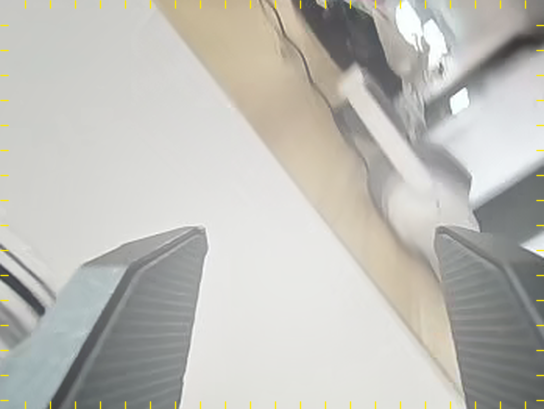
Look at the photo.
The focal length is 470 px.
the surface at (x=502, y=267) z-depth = 7.0 cm
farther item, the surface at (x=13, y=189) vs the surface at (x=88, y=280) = the surface at (x=13, y=189)
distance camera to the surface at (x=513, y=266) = 6.9 cm
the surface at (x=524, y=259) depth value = 7.1 cm
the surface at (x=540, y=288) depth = 6.5 cm
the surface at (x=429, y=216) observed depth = 49.2 cm
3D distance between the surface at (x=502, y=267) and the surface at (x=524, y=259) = 0.4 cm
